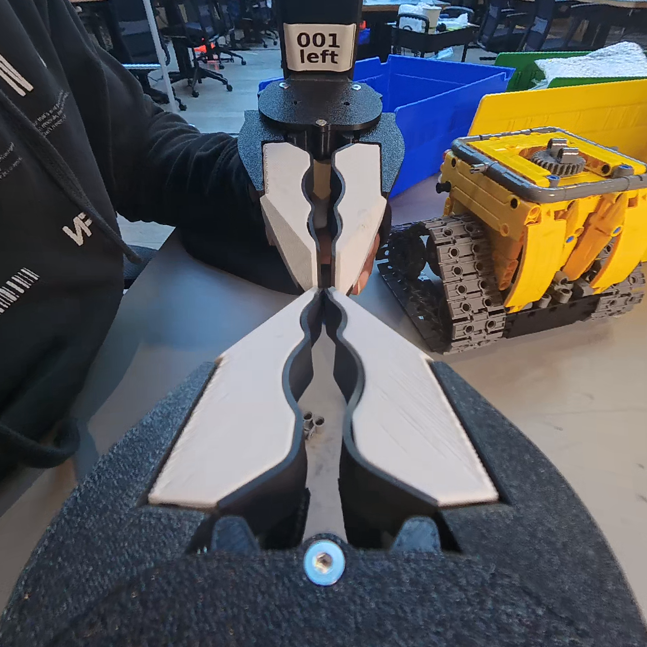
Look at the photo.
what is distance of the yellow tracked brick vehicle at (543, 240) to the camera Approximately 19.4 centimetres.
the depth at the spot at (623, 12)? Maybe 253.2 centimetres.
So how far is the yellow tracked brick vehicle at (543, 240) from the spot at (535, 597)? About 19.0 centimetres, straight-line.
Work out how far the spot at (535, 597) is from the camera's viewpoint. Roughly 4.8 centimetres.
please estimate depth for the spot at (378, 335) 10.6 centimetres or so.
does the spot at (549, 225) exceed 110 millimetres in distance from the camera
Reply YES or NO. YES
